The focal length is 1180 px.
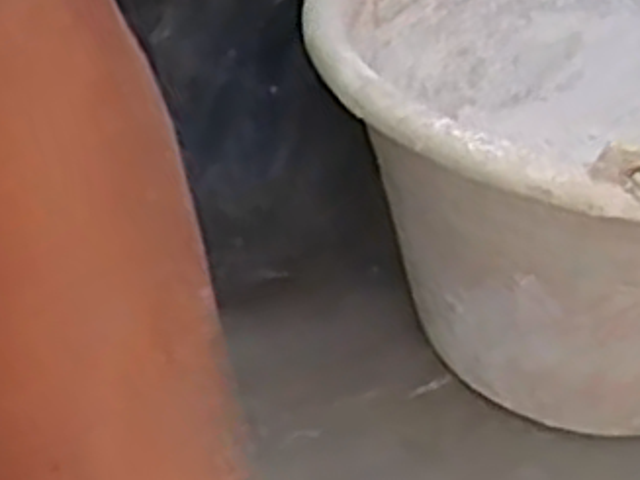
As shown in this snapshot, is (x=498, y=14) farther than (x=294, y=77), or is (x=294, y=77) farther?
(x=498, y=14)

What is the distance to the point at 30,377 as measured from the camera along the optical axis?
0.23m

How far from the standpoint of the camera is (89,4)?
0.774ft

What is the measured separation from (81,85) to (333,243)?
0.913 ft

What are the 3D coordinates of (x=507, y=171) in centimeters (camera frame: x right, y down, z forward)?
(5.6, -2.0, 34.8)

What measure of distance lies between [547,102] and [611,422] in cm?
16.9

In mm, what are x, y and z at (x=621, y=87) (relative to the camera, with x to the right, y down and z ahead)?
(143, -73, 549)

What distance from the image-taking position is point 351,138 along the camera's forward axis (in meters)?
0.47

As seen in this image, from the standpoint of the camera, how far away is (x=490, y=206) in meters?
0.37

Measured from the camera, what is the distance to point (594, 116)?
1.802 feet

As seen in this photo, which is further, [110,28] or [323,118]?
[323,118]

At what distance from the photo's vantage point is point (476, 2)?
21.14 inches

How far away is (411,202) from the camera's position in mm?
433

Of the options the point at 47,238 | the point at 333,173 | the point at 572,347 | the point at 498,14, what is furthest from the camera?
the point at 498,14

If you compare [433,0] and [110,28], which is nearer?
[110,28]

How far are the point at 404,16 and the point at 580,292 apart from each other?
167 mm

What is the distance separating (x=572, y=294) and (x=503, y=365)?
6.1cm

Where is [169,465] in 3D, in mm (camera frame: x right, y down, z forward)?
(-29, 43, 232)

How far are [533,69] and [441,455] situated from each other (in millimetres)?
192

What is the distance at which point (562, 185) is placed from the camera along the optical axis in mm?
344

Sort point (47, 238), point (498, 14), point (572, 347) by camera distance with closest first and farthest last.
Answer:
point (47, 238) < point (572, 347) < point (498, 14)

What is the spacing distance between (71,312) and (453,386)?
0.29 m

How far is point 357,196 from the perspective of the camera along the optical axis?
1.571 ft
